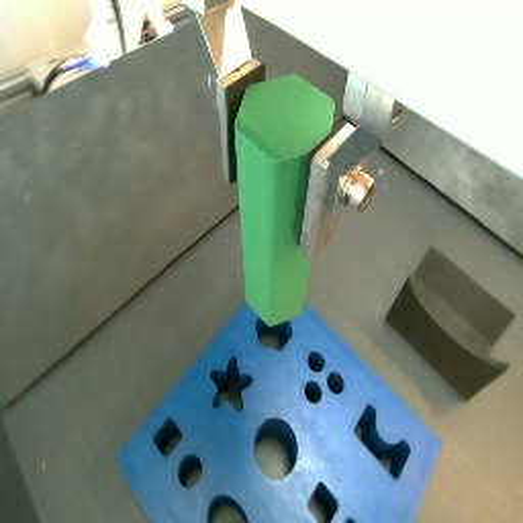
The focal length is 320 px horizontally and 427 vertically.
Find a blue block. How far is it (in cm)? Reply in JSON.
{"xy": [354, 450], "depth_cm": 31.3}
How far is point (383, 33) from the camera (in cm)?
7.0
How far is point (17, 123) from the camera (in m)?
0.346
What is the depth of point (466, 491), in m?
0.345
